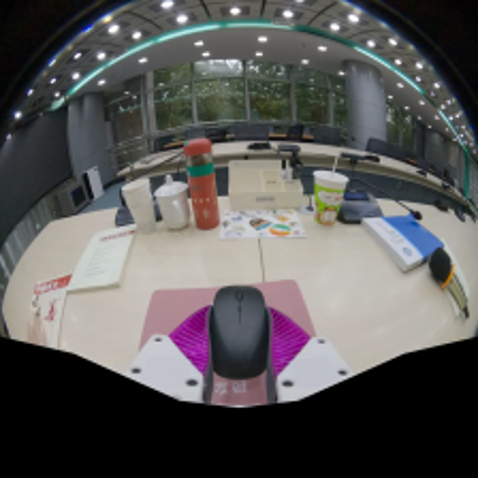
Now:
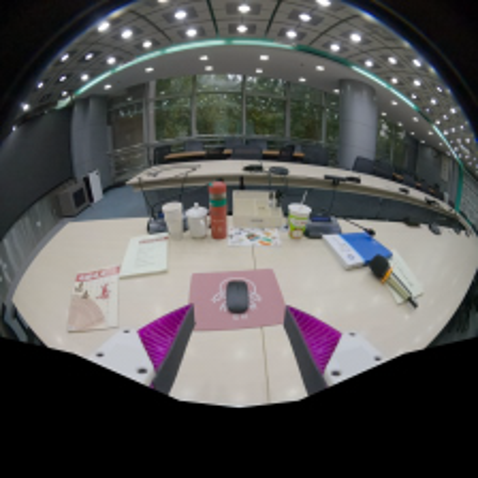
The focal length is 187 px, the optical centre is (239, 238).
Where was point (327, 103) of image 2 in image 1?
[333, 86]
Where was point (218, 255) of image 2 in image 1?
[202, 255]
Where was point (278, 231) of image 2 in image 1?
[298, 214]
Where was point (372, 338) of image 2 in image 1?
out of view
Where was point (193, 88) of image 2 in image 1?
[191, 76]
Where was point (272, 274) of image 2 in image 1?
[295, 290]
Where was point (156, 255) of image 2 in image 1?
[113, 257]
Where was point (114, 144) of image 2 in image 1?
[114, 139]
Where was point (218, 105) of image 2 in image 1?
[221, 95]
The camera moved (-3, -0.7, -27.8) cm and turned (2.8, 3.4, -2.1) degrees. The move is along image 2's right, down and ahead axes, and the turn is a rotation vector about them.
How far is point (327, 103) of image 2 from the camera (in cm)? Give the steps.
Same point in image 1: (333, 86)
Lens distortion: too large to triangulate
Depth ≈ 416.9 cm
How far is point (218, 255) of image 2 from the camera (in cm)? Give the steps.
Same point in image 1: (202, 255)
Lens distortion: small
Corrected for the turn = (202, 255) rotated by (-2.8, -3.4, 2.1) degrees = (189, 263)
Disparity in x = 189 - 218 = -29 px
Pixels from centre = 189 - 239 = -50 px
Depth = (focal length * move right - pixels from centre * move ahead) / disparity = (187 * (-3) - (-50) * (-27.8)) / (-29) = (-561 - 1390) / (-29) = -1951 / (-29) = 67.3 cm
